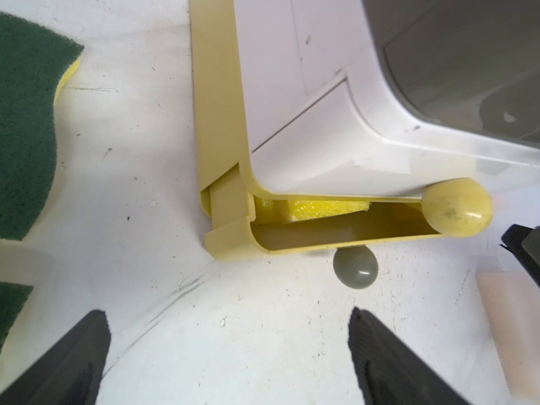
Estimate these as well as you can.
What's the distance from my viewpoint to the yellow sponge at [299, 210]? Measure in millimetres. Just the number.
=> 174
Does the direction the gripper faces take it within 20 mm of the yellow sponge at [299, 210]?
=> No.
